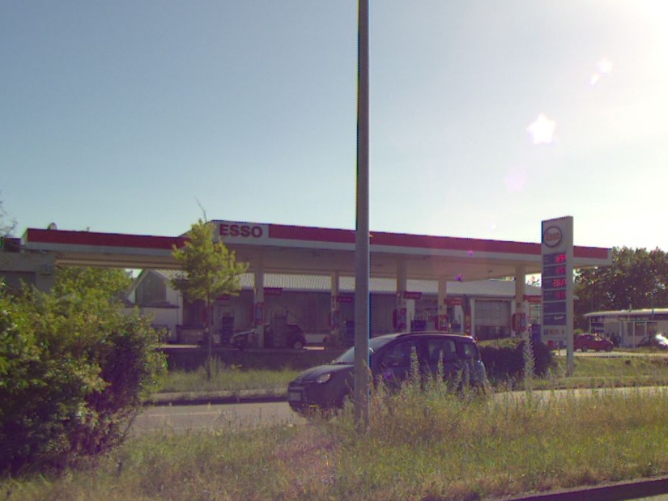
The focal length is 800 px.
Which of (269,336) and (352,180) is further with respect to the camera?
(269,336)

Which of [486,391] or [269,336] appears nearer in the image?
[486,391]

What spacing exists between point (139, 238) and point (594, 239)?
2459 centimetres

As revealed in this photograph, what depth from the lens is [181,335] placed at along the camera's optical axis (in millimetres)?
55341

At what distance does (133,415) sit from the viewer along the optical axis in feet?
28.0

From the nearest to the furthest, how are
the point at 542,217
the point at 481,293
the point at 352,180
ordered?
the point at 352,180, the point at 542,217, the point at 481,293

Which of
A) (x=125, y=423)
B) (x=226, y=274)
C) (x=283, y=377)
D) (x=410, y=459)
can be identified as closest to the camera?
(x=410, y=459)

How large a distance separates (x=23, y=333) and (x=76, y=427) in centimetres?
109

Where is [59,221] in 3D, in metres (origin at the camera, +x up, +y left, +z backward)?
(1.22, 12.73, -39.26)

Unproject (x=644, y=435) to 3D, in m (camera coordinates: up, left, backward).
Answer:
(-1.75, -3.08, -7.52)

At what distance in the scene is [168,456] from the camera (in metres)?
6.73

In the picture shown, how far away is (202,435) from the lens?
7.87 m

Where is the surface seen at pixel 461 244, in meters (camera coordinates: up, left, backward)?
(0.33, -6.62, -40.59)

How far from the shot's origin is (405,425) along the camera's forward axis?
8399 millimetres

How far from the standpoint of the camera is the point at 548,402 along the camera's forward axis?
9.57 m

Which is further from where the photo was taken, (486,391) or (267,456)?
(486,391)

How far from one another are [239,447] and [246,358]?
24562mm

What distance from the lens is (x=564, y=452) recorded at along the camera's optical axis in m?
7.19

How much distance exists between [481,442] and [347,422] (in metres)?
1.53

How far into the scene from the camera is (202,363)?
86.3 ft

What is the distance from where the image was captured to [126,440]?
7.57 metres

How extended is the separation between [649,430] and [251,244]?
33073mm

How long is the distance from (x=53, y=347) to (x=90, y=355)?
33cm
